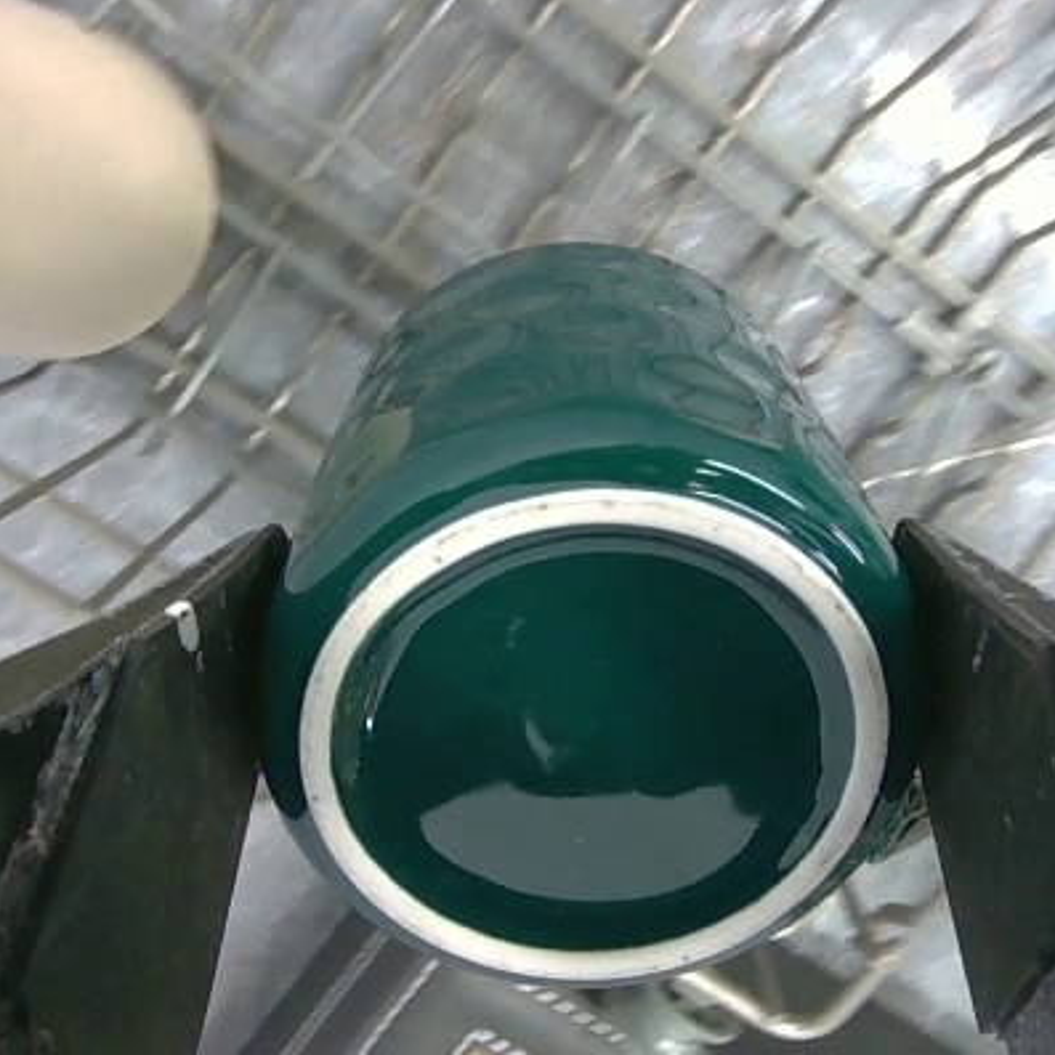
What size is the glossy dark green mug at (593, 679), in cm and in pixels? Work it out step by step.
Real size ≈ 10.6 cm
Endpoints: (593, 245), (593, 981)
Size in pixels = 981 − 245 = 736 px
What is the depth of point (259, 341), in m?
0.292
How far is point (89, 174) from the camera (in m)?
0.202
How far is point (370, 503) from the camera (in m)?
0.115
